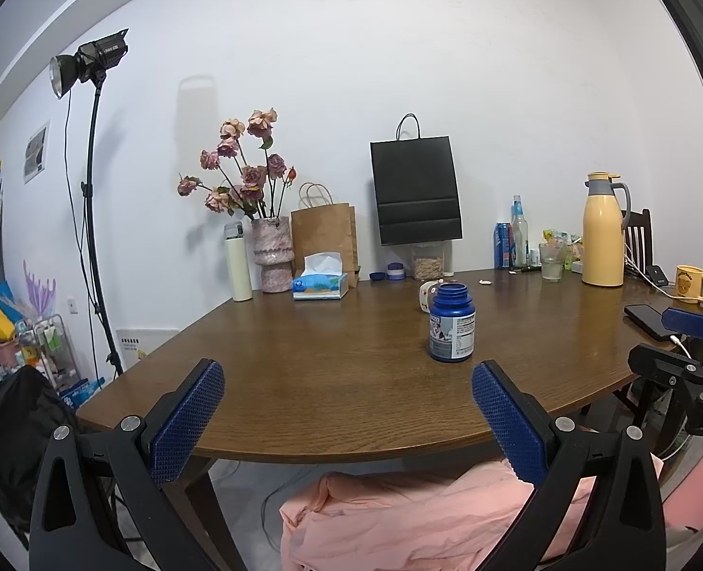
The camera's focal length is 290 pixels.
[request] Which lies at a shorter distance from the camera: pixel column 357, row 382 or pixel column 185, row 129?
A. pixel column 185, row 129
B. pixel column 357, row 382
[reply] B. pixel column 357, row 382
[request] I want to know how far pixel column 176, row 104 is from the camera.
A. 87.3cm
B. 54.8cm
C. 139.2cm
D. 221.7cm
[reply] A. 87.3cm
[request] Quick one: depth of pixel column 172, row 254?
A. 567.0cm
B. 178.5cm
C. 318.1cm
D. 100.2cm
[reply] D. 100.2cm
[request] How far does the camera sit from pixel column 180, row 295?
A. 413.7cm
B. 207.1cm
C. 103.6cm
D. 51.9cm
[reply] C. 103.6cm
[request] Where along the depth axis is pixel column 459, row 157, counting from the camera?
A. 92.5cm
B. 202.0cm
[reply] A. 92.5cm
